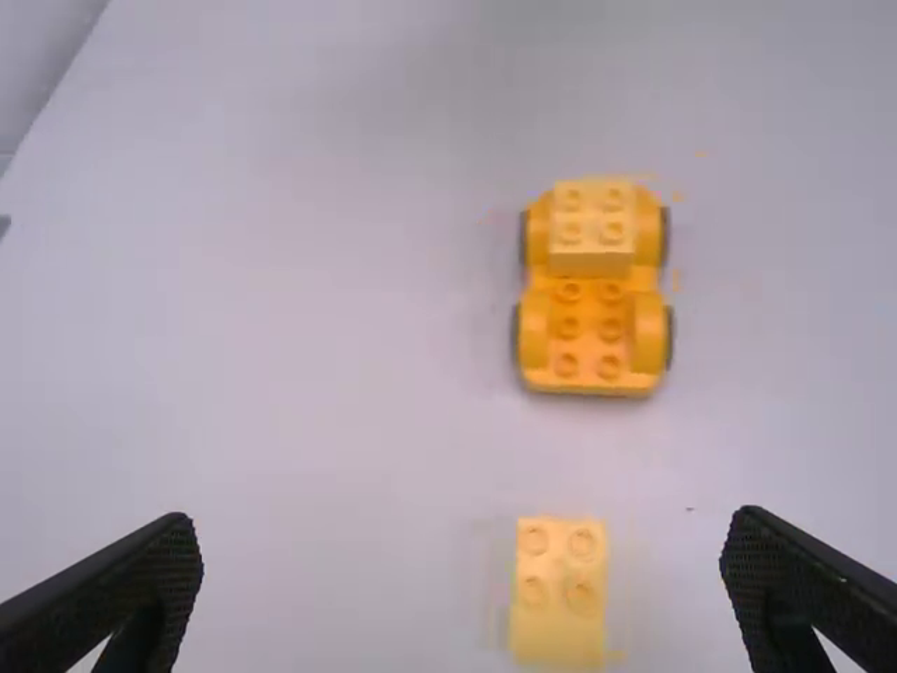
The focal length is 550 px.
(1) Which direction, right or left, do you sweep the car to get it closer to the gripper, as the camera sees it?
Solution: left
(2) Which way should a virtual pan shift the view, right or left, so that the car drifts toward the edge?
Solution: left
